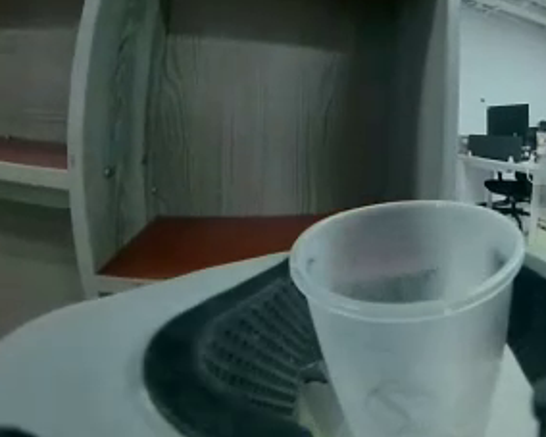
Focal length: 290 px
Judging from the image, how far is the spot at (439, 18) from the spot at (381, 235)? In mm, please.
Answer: My estimate is 198 mm.
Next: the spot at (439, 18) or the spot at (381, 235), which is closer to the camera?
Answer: The spot at (381, 235), by the look of it.
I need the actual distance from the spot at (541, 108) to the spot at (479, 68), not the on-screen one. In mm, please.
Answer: That's roughly 1289 mm.
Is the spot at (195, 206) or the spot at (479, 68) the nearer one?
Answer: The spot at (195, 206), by the look of it.
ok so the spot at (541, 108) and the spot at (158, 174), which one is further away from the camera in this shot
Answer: The spot at (541, 108) lies farther out.
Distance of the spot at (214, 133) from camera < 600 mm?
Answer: yes
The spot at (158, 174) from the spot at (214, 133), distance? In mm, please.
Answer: About 71 mm apart.
